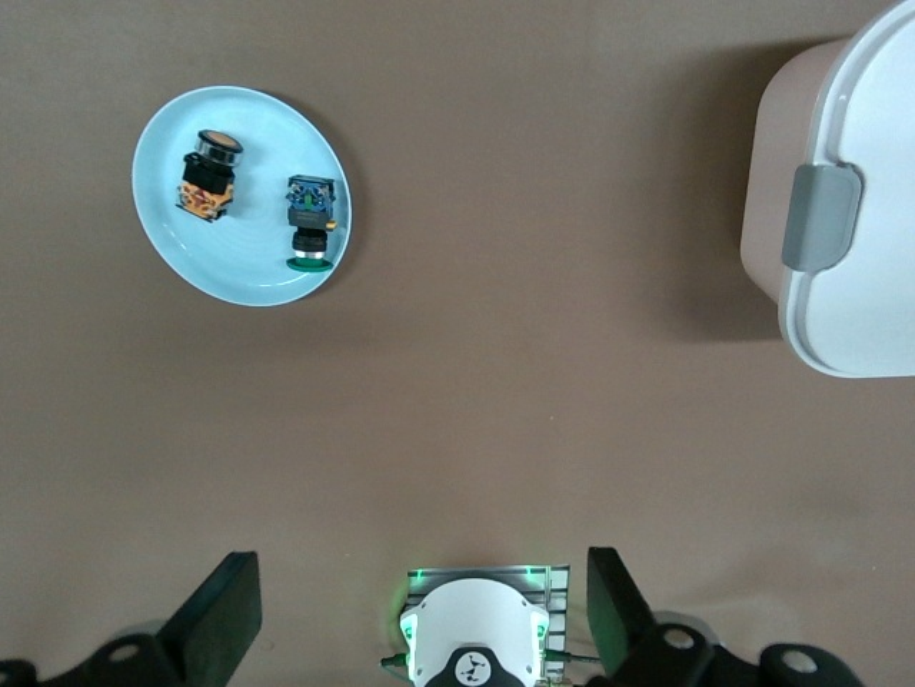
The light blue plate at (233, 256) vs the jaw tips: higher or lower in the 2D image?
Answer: Higher
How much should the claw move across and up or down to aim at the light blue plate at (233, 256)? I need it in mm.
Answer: Left 199mm and up 117mm
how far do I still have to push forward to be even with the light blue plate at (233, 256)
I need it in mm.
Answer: Roughly 351mm
